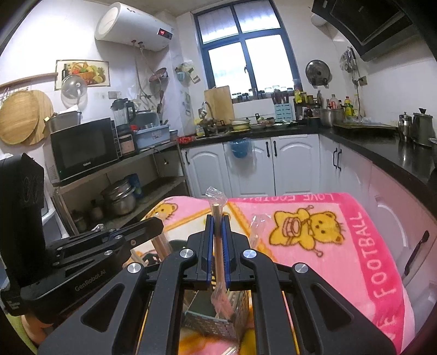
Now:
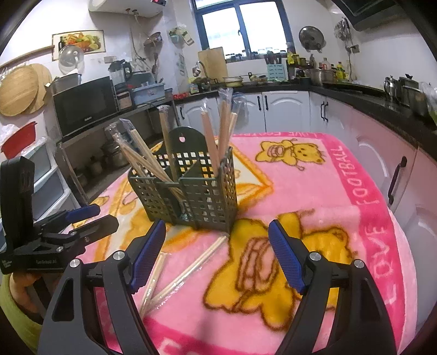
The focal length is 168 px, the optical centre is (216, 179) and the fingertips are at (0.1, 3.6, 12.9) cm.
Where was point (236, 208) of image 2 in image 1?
[248, 313]
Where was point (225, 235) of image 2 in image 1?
[235, 346]
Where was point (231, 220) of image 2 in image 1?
[242, 328]
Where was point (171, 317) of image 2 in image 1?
out of view
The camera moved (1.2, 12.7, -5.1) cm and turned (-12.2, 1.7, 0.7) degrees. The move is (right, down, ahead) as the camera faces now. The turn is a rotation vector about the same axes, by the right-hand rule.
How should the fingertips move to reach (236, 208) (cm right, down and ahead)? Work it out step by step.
Match in image 1: (248, 313)
Lens distortion: too large to triangulate
Depth by eye ≈ 30.7 cm
Right of the camera = (x - centre x) · depth / focal length = (236 - 216) · 30.7 / 168 = 3.7 cm
Down from the camera = (y - centre y) · depth / focal length = (208 - 179) · 30.7 / 168 = 5.3 cm
From the fingertips = (right, down, depth) - fingertips = (3.7, 5.3, 30.7) - (0.1, 3.6, 12.9) = (3.6, 1.7, 17.8) cm
Between the fingers? no
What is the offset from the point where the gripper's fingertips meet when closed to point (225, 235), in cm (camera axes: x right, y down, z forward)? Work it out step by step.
Match in image 1: (235, 346)
Lens distortion: too large to triangulate
Depth by eye ≈ 26.4 cm
Right of the camera ≈ 1.4 cm
Down from the camera ≈ 9.2 cm
From the fingertips = (right, down, depth) - fingertips = (1.4, 9.2, 26.4) - (0.1, 3.6, 12.9) = (1.3, 5.6, 13.5) cm
Between the fingers? no
